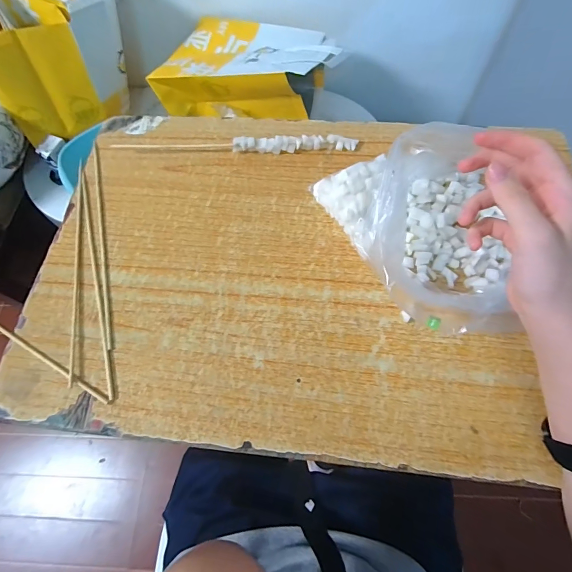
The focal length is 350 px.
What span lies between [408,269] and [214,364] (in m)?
0.219

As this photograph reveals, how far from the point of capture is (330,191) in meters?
0.393

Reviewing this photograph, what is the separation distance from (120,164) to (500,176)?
43.1 centimetres

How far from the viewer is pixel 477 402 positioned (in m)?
0.325

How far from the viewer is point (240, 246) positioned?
40.0 cm

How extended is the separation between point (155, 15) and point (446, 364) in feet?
3.569

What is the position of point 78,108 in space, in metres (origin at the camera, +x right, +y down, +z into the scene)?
(-0.498, -0.426, 0.847)

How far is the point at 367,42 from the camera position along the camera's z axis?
3.130 ft

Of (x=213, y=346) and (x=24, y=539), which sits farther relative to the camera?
(x=24, y=539)

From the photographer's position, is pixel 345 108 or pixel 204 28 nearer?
pixel 204 28

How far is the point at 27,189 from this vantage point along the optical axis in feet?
3.130

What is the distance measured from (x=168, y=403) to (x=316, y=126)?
1.240 ft

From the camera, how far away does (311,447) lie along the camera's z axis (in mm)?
314

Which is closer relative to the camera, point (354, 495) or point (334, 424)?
point (334, 424)

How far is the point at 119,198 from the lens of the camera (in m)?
0.440

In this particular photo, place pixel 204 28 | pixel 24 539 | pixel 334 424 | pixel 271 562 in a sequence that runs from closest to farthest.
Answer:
pixel 334 424
pixel 271 562
pixel 204 28
pixel 24 539

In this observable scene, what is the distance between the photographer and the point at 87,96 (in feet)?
2.808

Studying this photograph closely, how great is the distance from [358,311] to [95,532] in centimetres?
108.7

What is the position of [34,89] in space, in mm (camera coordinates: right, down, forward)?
(-555, -433, 780)

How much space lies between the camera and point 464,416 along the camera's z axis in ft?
1.049

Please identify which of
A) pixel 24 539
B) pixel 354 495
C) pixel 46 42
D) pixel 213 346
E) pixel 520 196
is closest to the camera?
pixel 520 196

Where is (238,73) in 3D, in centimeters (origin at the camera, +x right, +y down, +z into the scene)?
(-9.9, -44.5, 73.7)

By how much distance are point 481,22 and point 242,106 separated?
643 mm
